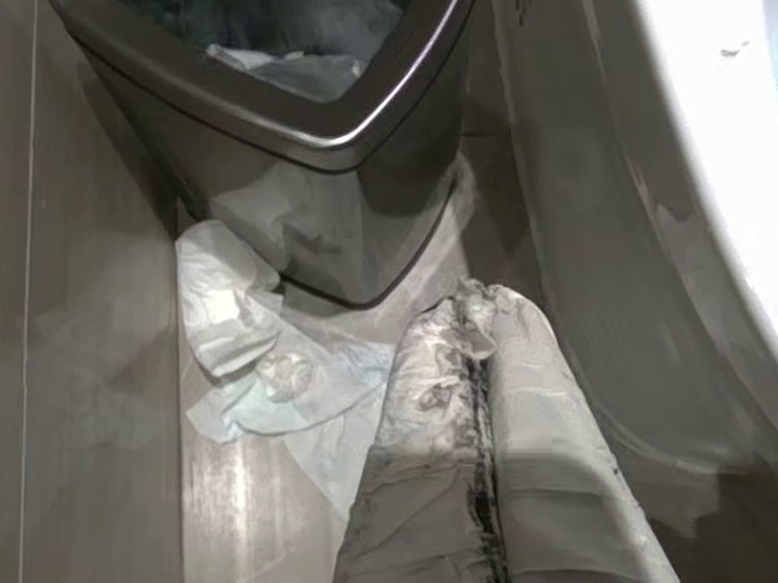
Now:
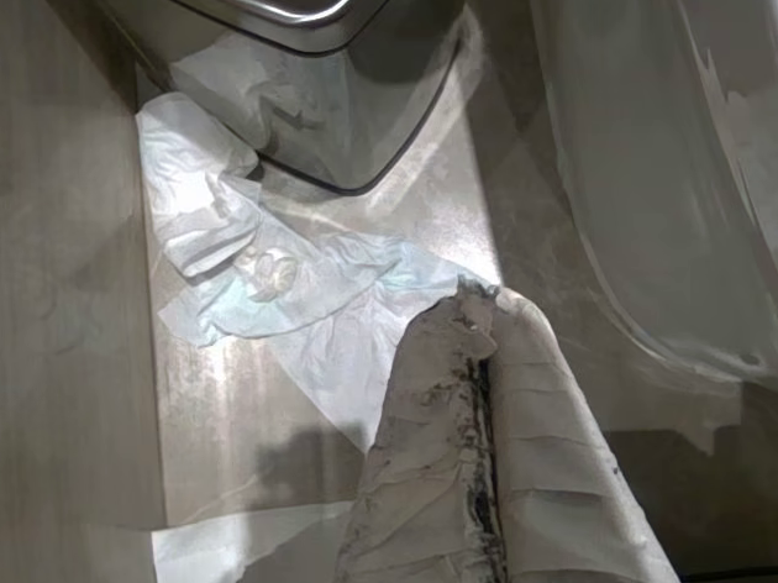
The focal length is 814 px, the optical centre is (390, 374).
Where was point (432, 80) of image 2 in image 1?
[431, 214]
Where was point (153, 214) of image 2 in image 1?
[186, 325]
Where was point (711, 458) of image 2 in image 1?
[695, 546]
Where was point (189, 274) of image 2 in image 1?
[216, 375]
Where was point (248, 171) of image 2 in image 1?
[272, 287]
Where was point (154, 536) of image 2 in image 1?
out of view
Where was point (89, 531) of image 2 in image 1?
out of view
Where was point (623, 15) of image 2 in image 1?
[591, 158]
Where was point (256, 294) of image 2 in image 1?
[275, 395]
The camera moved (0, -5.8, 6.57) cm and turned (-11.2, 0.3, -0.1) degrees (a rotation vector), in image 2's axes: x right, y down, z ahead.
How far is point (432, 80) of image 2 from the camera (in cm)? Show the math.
In image 1: (431, 214)
Lens distortion: small
With the camera's turn undone = (431, 214) rotated by (11.2, -0.3, 0.1) degrees = (430, 40)
Parallax in y = 40 - 80 = -40 px
Pixels from centre = 40 - 374 = -334 px
Depth = (focal length · move down - pixels from centre · move ahead) / parallax = (814 · (-5.8) - (-334) · 6.57) / (-40) = (-4721.2 - (-2194.38)) / (-40) = -2526.82 / (-40) = 63.2 cm
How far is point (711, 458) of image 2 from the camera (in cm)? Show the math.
In image 1: (695, 546)
Lens distortion: small
With the camera's turn undone = (695, 546) rotated by (11.2, -0.3, 0.1) degrees = (683, 385)
Parallax in y = 385 - 458 = -73 px
Pixels from centre = 385 - 374 = 11 px
Depth = (focal length · move down - pixels from centre · move ahead) / parallax = (814 · (-5.8) - 11 · 6.57) / (-73) = (-4721.2 - 72.27) / (-73) = -4793.47 / (-73) = 65.7 cm
